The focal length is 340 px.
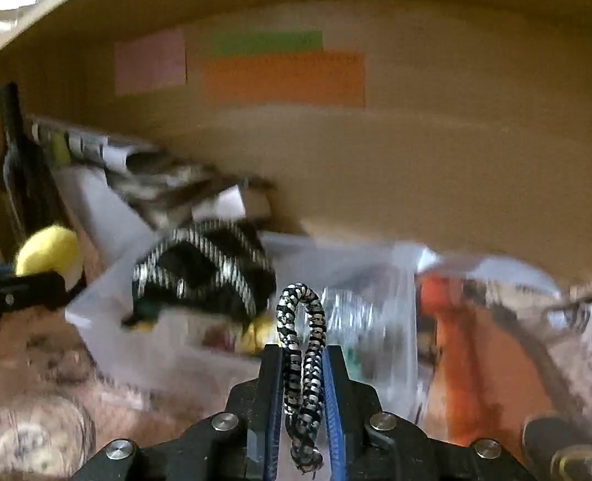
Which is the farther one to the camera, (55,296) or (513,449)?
(513,449)

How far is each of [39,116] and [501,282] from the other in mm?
698

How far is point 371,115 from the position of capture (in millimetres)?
350

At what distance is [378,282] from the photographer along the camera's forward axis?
323 mm

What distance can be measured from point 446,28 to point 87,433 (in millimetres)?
490

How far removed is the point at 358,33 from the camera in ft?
1.031

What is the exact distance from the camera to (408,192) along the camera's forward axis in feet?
1.210

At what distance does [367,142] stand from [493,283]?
227 millimetres

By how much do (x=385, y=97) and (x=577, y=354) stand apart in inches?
13.68

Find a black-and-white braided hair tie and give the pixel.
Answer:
[302, 349]

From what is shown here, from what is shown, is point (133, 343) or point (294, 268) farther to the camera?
point (294, 268)

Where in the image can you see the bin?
(209, 343)

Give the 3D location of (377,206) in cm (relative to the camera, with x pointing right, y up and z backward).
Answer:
(9.4, 4.1, -39.0)

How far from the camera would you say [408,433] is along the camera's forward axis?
68 mm

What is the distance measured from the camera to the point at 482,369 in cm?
25.7

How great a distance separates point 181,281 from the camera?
0.768 feet

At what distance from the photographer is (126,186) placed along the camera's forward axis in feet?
1.187

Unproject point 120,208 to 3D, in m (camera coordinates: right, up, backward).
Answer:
(-0.204, 0.041, -0.358)

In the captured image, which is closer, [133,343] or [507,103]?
[133,343]
